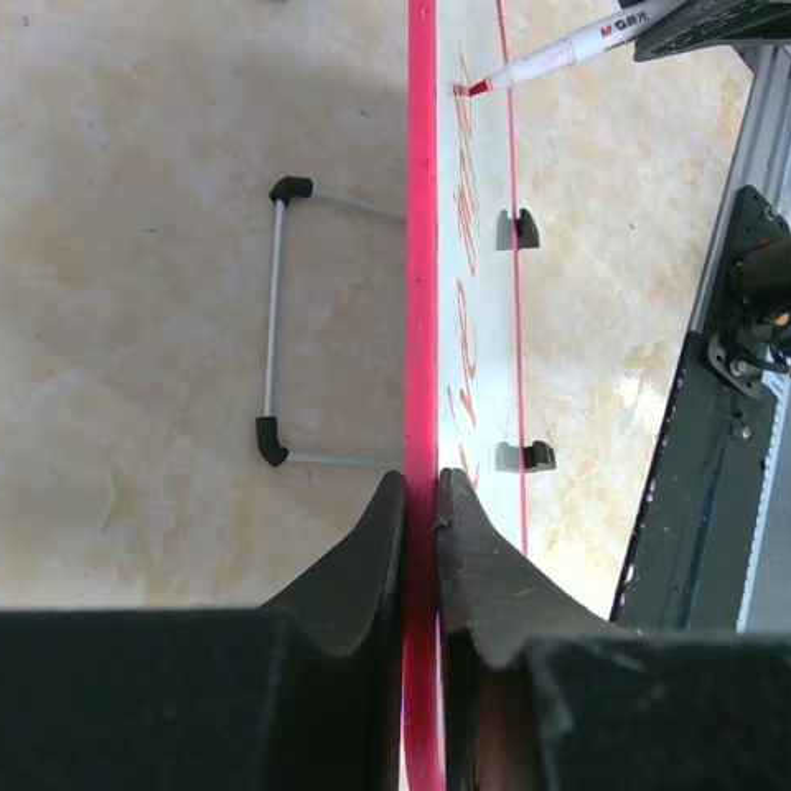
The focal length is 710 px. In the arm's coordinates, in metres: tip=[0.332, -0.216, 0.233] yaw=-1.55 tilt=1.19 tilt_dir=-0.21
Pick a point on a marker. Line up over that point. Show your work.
Marker: at (575, 45)
Where the gripper would land: (189, 541)
Error right in the picture ≈ 0.061 m
Error up in the picture ≈ 0.148 m
Picture right, in the arm's axes = (cos(yaw), sin(yaw)) = (cos(-1.55), sin(-1.55)) = (0.021, -1.000)
Picture up, in the arm's axes = (-sin(yaw), cos(yaw)) = (1.000, 0.021)
Move = error right × picture right + error up × picture up = 0.061 × (0.021, -1.000) + 0.148 × (1.000, 0.021) = (0.149, -0.058) m
Target = tip + move = (0.332, -0.216) + (0.149, -0.058) = (0.481, -0.274) m
Distance to move = √(0.149² + (-0.058)²) = 0.160 m
Lined up already (within 0.02 m)? 0.160 ≥ 0.02, so no
